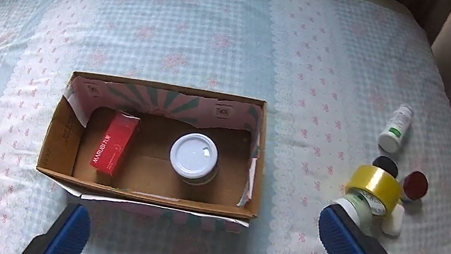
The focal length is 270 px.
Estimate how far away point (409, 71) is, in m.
0.526
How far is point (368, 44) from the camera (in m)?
0.556
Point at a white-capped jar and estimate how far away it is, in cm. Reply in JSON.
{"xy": [356, 209], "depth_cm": 35.2}
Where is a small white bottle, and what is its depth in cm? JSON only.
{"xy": [397, 128], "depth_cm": 42.0}
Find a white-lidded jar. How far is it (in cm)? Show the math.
Position in the image: (193, 157)
Edge pixels: (185, 135), (205, 181)
Size in pixels = sqrt((205 - 185)**2 + (181 - 135)**2) = 50 px
True size ~ 7.7 cm
Depth = focal length * true size / size in pixels = 270 * 7.7 / 50 = 41.6 cm
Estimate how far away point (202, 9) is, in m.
0.599
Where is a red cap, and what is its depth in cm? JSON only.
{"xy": [415, 184], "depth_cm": 38.1}
